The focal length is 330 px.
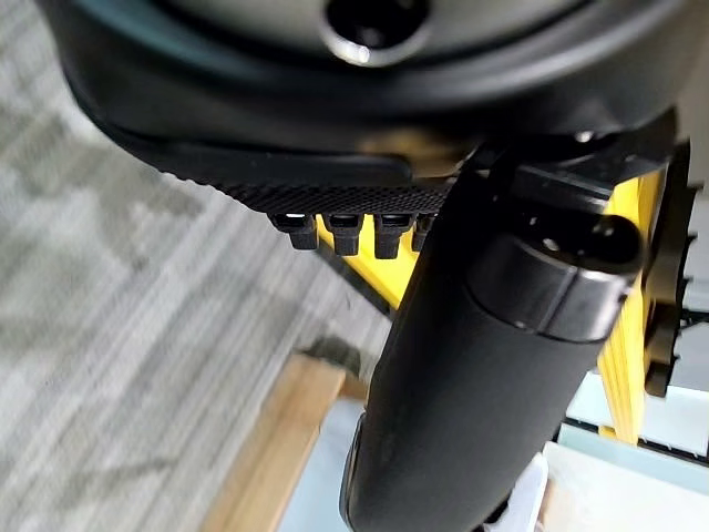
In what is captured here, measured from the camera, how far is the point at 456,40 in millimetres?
41

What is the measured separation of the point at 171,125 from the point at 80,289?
61.9cm

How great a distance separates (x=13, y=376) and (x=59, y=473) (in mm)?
175

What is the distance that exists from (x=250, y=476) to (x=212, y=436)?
0.383 feet

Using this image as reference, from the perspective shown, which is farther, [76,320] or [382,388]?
[76,320]

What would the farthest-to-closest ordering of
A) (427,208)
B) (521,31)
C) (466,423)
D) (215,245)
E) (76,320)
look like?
1. (215,245)
2. (76,320)
3. (427,208)
4. (466,423)
5. (521,31)

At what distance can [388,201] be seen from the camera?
3.85 inches

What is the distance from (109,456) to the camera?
0.567 m

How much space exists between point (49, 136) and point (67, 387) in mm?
370

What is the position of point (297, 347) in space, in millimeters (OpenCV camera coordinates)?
(-182, 170, 826)

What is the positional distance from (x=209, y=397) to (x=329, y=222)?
663mm

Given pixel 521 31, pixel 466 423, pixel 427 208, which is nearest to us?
pixel 521 31

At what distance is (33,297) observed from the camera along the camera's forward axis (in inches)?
18.81

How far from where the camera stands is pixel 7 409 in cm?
46.8

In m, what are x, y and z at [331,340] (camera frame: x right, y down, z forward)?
(-0.107, 0.169, 0.909)

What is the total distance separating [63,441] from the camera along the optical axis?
521mm

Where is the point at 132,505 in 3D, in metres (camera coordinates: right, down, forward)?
(-0.430, 0.410, 0.603)

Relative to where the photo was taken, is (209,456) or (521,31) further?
(209,456)

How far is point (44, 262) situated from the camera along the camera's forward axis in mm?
483

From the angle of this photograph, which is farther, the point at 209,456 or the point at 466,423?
the point at 209,456

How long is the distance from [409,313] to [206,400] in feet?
2.380

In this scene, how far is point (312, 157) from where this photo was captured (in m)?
0.062

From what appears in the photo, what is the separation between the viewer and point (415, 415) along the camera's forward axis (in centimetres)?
8.1
